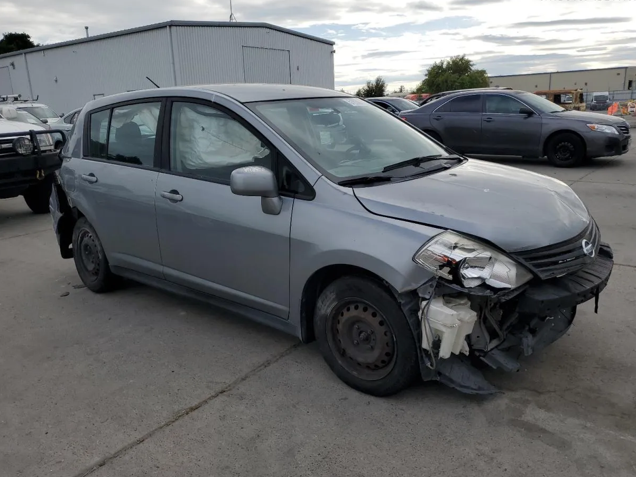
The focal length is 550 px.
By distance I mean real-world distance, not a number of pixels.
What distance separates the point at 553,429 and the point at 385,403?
2.84ft

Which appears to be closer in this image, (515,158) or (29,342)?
(29,342)

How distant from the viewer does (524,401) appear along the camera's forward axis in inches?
118

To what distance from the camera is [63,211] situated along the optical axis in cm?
508

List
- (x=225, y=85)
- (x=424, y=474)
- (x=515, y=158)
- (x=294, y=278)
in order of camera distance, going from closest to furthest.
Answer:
(x=424, y=474) → (x=294, y=278) → (x=225, y=85) → (x=515, y=158)

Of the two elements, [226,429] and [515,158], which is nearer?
[226,429]

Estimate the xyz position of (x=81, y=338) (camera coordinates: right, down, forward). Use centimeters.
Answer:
(-177, 75, 409)

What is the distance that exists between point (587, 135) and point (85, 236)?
950cm

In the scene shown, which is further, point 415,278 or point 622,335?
point 622,335

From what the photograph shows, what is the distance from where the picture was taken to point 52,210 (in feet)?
17.2

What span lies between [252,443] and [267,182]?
1415mm

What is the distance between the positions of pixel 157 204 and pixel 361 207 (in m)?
1.72

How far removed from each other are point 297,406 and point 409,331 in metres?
0.80

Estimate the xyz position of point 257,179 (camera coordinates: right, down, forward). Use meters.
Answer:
(-0.35, -0.34, 3.13)

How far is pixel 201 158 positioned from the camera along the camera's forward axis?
3.81 meters

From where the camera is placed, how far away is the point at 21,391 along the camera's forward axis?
337cm

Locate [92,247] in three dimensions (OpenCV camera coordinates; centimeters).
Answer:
(-201, 8, 486)

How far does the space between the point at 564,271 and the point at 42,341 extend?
11.9ft

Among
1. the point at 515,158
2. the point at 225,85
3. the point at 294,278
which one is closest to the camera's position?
the point at 294,278

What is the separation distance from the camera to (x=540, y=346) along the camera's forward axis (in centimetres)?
297

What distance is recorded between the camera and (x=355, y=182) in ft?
10.5

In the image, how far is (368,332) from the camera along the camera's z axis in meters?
3.02

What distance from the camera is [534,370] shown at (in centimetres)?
331
